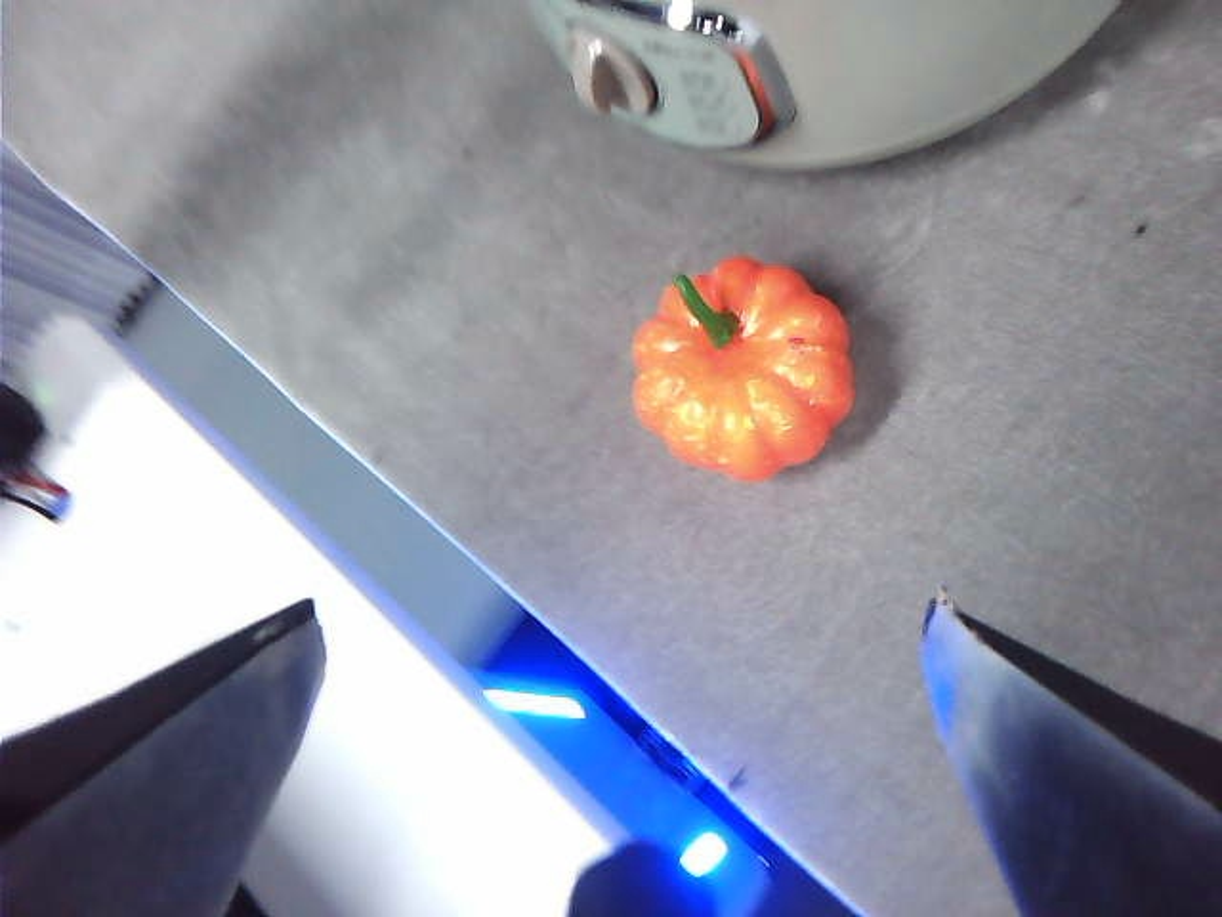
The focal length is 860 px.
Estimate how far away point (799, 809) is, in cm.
6.3
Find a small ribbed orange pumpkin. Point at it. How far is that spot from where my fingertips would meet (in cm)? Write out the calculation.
Where the fingertips would meet: pixel (625, 621), depth ≈ 13.4 cm
Small ribbed orange pumpkin: pixel (741, 367), depth ≈ 30.2 cm
Forward = object depth - fingertip depth = 30.2 - 13.4 = 16.8 cm
Right of the fingertips ≈ 4.1 cm
Down from the fingertips ≈ -5.7 cm
Straight-line distance = √(forward² + right² + down²) = √(16.8² + 4.1² + (-5.7)²) = 18.2 cm
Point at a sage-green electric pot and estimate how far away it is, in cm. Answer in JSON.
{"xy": [900, 67], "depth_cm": 27.6}
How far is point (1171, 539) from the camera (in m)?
0.29
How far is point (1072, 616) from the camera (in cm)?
29.3
